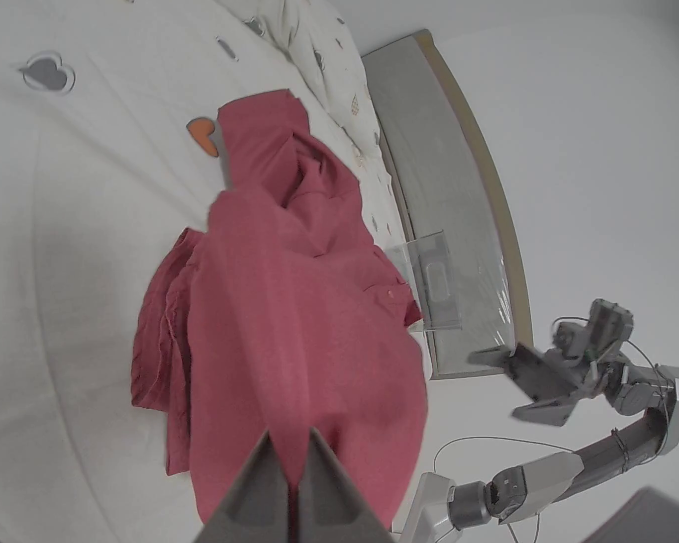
From the camera's point of view, is pixel 479,268 or pixel 277,137 farther away?

pixel 479,268

So how far away from us is pixel 60,288 in this picture, in cm? Leave out the unit.

8.0

How far back from the lens is pixel 328,122, in cm? Leave out the unit.

51.2

Camera distance of pixel 121,148, in cm? Leave out the unit.

12.0

depth check: pixel 492,393 vs pixel 141,397, which is farther

pixel 492,393

